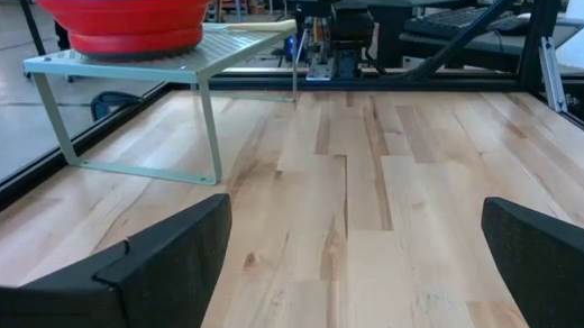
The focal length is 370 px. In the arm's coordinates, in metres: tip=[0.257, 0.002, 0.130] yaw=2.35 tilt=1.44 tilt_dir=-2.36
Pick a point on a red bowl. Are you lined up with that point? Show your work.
Red bowl: at (131, 20)
Spot straight below the gripper: below the image
Error right in the image ≈ -0.224 m
Error up in the image ≈ 0.324 m
Image right, in the arm's axes = (cos(yaw), sin(yaw)) = (cos(2.35), sin(2.35)) = (-0.703, 0.711)
Image up, in the arm's axes = (-sin(yaw), cos(yaw)) = (-0.711, -0.703)
Move = error right × image right + error up × image up = -0.224 × (-0.703, 0.711) + 0.324 × (-0.711, -0.703) = (-0.073, -0.387) m
Goal = tip + move = (0.257, 0.002) + (-0.073, -0.387) = (0.184, -0.385) m
Length of the move = √((-0.073)² + (-0.387)²) = 0.394 m
Lined up (within 0.02 m)? 0.394 ≥ 0.02, so no
